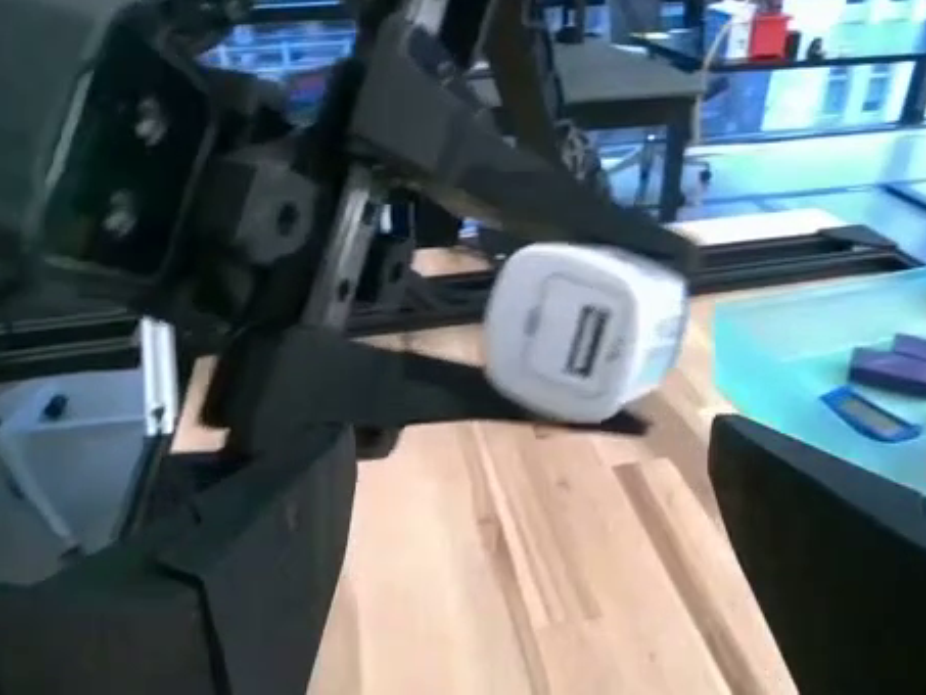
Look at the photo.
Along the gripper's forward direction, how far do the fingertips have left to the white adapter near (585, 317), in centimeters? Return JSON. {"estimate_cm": 1.4}
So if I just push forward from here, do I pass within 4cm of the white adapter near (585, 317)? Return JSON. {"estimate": true}
